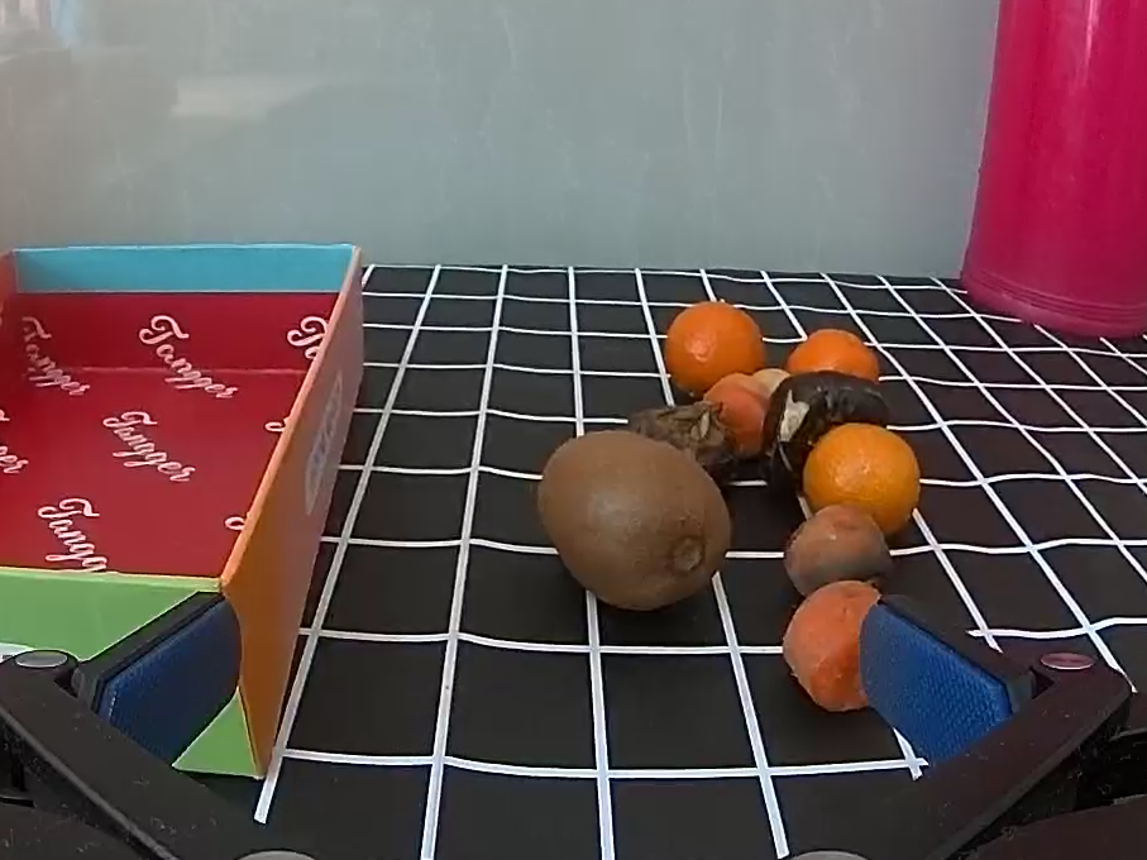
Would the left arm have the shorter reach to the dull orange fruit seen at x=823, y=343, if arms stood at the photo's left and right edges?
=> no
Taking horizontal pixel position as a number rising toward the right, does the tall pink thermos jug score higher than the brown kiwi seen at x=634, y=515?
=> yes
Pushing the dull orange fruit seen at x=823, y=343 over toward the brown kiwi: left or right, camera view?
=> left
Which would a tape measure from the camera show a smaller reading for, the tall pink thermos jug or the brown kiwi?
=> the brown kiwi
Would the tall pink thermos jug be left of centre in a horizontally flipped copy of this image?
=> yes
